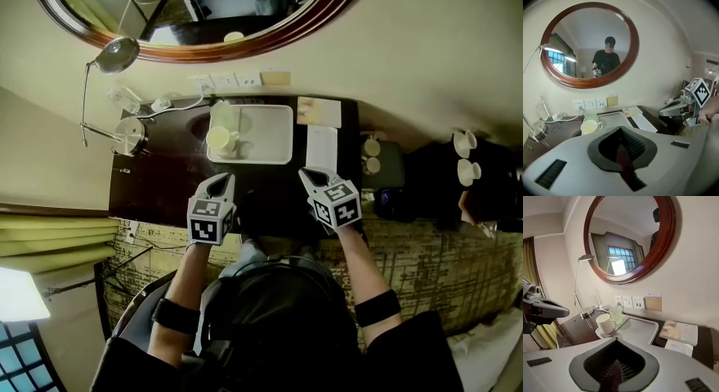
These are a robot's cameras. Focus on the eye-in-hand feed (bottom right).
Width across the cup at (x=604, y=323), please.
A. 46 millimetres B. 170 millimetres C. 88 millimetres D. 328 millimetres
C. 88 millimetres
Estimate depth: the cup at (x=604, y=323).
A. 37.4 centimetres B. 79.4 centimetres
A. 37.4 centimetres
